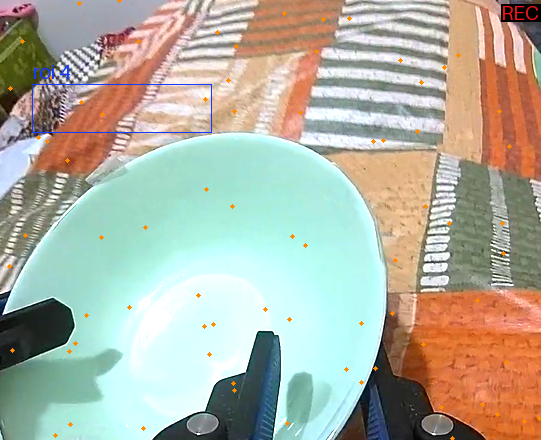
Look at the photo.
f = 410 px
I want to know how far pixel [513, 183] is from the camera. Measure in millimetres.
It's 243 mm away.
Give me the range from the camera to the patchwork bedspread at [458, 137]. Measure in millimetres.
It's 317 mm away.
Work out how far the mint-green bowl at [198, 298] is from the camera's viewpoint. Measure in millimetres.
Looks like 174 mm.
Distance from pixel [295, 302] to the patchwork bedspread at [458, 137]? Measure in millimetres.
246 mm or so.
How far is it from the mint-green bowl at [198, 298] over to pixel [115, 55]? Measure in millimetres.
644 mm or so.
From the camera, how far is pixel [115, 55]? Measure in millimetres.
667 mm, roughly.
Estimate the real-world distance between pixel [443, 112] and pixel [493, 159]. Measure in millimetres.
I get 77 mm.
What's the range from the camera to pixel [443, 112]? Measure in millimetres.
Pixel [443, 112] sits about 334 mm away.
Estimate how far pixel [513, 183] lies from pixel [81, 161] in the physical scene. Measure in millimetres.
It comes to 430 mm.
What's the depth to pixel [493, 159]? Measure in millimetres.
Approximately 276 mm.
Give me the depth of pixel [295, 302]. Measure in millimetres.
The depth is 148 mm.
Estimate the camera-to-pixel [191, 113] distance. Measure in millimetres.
Roughly 419 mm.
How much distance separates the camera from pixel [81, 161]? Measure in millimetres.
Depth: 438 mm.
